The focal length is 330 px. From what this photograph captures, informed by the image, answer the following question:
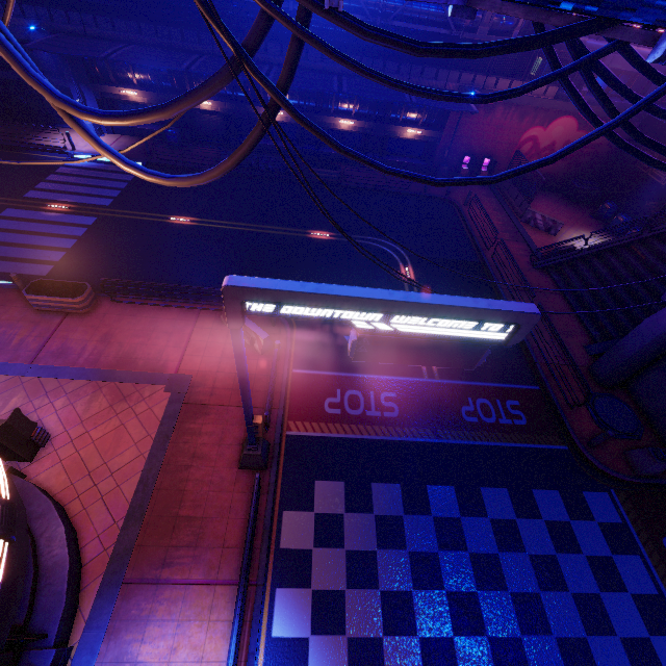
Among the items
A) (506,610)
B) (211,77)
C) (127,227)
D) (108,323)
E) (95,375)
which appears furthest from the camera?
(127,227)

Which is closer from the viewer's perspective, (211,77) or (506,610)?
(211,77)

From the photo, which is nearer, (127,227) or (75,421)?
(75,421)

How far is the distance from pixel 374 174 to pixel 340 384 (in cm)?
1738

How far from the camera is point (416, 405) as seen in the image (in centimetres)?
1281

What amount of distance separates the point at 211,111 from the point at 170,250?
13771mm

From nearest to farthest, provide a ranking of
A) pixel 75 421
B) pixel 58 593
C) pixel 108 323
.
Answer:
pixel 58 593 → pixel 75 421 → pixel 108 323

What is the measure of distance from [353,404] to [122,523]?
306 inches

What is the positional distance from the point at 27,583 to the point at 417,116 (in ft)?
98.6

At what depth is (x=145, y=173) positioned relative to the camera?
5.83 meters

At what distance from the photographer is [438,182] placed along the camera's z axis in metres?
5.20

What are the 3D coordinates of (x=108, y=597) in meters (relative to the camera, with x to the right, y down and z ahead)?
(-5.39, 6.37, 8.01)

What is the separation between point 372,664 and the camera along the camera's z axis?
7.95m

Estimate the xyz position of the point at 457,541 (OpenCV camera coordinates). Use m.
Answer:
(3.69, 6.20, 9.89)

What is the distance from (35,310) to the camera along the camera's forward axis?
13375 millimetres

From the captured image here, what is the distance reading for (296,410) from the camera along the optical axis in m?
12.1

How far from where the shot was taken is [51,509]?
8.48 meters

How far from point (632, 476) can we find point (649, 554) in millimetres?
2419

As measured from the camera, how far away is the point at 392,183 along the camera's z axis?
25.0m

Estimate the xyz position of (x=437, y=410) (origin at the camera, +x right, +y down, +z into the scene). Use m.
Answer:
(4.01, 2.97, 12.77)

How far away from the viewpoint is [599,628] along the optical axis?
8.94 m

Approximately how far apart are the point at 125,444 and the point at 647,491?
1763cm

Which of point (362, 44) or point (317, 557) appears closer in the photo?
point (317, 557)
